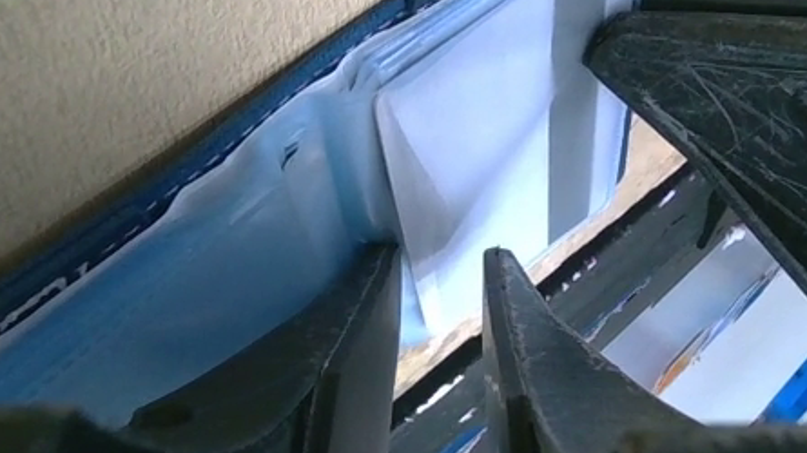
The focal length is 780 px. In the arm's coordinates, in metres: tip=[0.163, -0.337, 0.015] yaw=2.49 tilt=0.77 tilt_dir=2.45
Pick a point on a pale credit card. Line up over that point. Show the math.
Pale credit card: pixel (472, 171)
Where the gripper would land: (424, 245)
Error right in the picture ~ 0.013 m
Error up in the picture ~ 0.013 m
Picture right, in the arm's axes = (cos(yaw), sin(yaw)) = (cos(2.49), sin(2.49)) = (-0.795, 0.606)
Picture up, in the arm's axes = (-sin(yaw), cos(yaw)) = (-0.606, -0.795)
Move = error right * picture right + error up * picture up = 0.013 * (-0.795, 0.606) + 0.013 * (-0.606, -0.795) = (-0.018, -0.002) m
New position = tip + move = (0.163, -0.337) + (-0.018, -0.002) = (0.145, -0.339) m
Distance to move = sqrt((-0.018)**2 + (-0.002)**2) = 0.018 m
Lined up before the move (within 0.02 m)? 0.018 < 0.02, so yes
